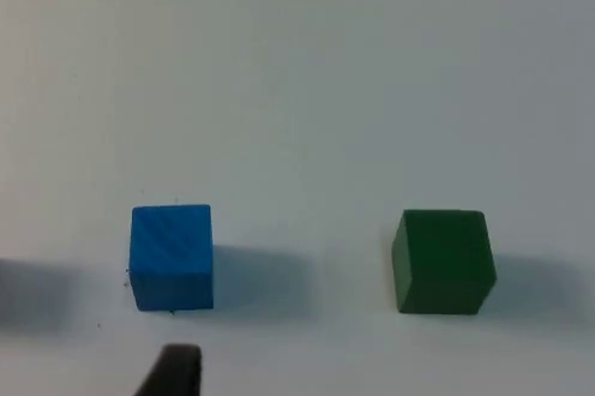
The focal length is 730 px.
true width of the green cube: 66 millimeters.
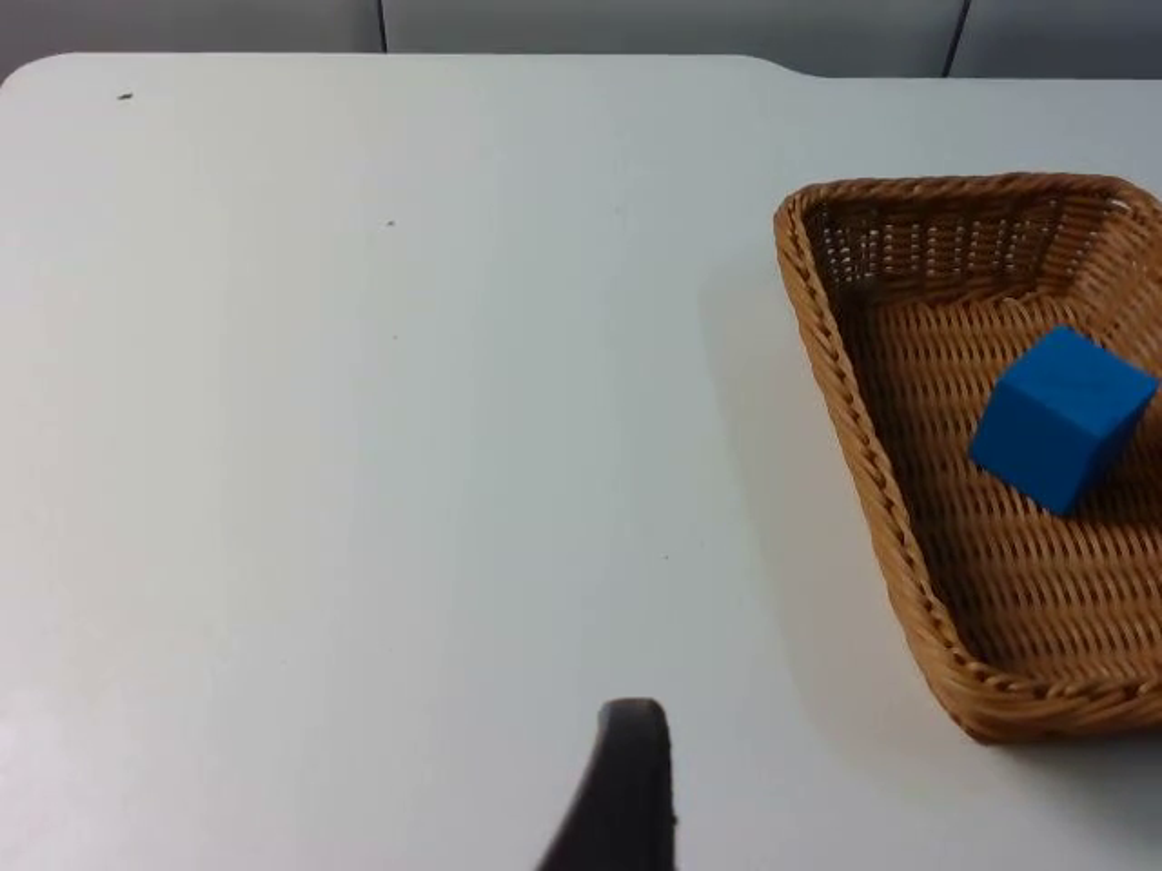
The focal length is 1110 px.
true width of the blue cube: 62 millimeters.
